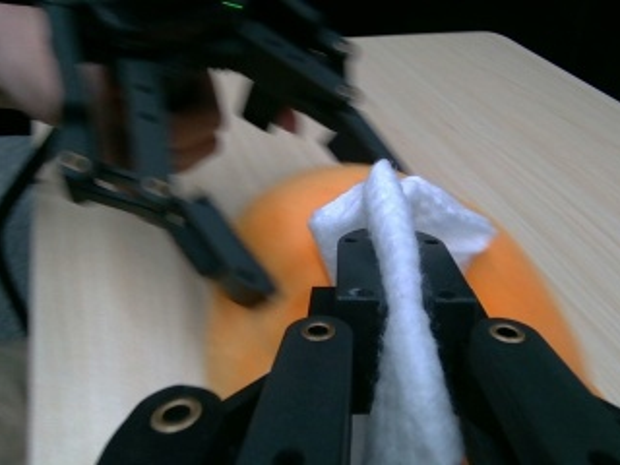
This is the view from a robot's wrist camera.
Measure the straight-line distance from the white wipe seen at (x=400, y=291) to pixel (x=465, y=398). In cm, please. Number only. 2.3
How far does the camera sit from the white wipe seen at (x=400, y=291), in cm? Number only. 8.1
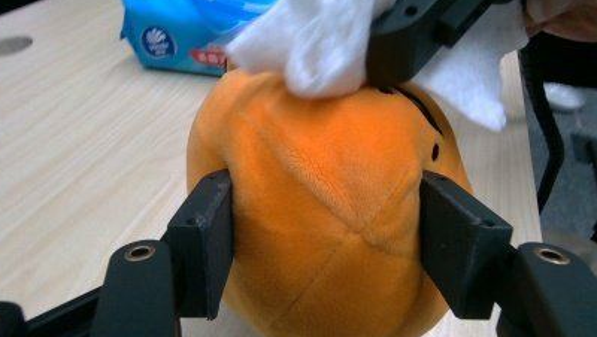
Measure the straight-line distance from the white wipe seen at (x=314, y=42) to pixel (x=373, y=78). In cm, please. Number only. 2.2
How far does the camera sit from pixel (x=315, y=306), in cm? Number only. 8.1
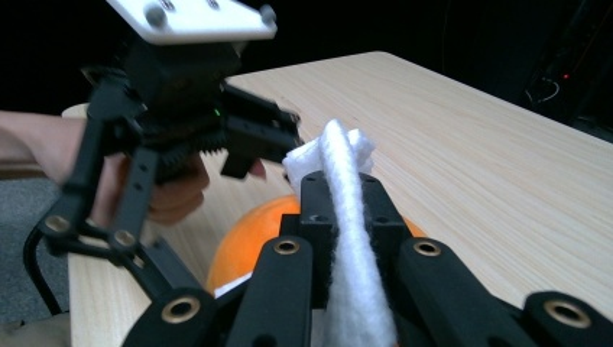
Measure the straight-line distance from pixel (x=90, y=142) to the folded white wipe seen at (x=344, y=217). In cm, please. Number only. 11.9
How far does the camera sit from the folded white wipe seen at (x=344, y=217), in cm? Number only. 8.4
